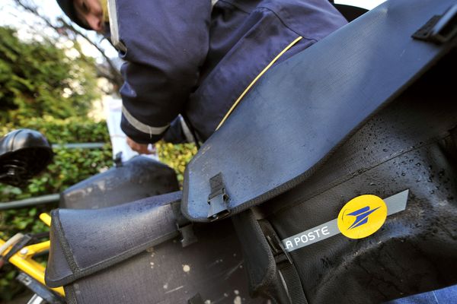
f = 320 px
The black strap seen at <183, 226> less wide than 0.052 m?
yes
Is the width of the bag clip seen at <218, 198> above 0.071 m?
no
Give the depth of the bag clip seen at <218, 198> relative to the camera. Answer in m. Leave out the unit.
0.51
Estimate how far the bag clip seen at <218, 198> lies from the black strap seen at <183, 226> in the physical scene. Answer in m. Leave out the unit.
0.12
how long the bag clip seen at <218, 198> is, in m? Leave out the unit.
0.07
